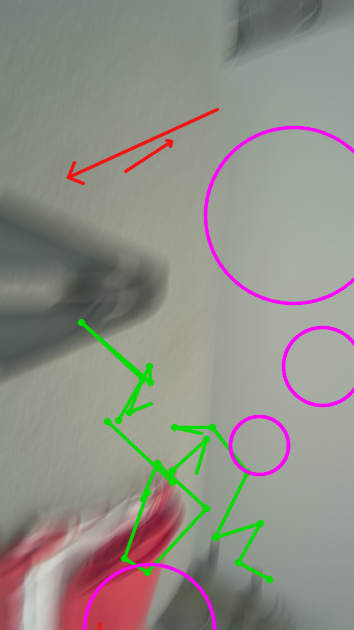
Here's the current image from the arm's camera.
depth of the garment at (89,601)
It's roughly 25.8cm from the lens.
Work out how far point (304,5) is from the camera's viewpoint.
217.6cm from the camera.
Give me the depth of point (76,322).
Somewhere near 7.5cm.
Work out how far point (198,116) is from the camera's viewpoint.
I'd estimate 39.3cm.
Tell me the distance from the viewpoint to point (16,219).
Maybe 5.9cm.
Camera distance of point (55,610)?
Close to 26.2cm.
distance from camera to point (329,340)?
Depth: 59.7cm.
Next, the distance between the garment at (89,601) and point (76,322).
Roughly 28.3cm.
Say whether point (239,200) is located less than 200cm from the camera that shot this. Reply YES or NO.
YES
